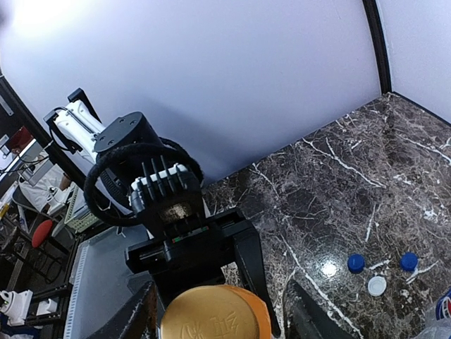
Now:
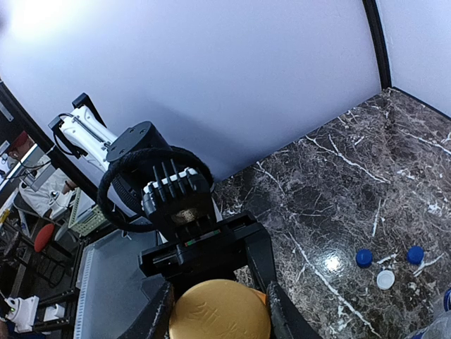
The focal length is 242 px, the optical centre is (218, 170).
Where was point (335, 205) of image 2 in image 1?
[328, 208]
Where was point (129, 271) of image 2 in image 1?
[122, 268]
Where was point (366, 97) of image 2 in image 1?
[365, 101]
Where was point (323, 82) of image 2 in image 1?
[322, 85]
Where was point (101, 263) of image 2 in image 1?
[95, 259]
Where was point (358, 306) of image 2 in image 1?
[348, 312]
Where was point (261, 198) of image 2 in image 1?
[255, 199]
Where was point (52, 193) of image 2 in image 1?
[50, 188]
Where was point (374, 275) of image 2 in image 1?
[365, 280]
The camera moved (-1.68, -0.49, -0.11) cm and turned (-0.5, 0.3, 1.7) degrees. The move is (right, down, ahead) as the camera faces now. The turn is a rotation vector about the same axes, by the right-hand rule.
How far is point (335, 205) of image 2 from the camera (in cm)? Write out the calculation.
In image 1: (328, 208)
Lens distortion: too large to triangulate
Estimated depth ≈ 46.5 cm
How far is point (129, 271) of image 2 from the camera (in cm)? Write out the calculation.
In image 1: (122, 268)
Lens distortion: too large to triangulate
Estimated depth ≈ 61.4 cm
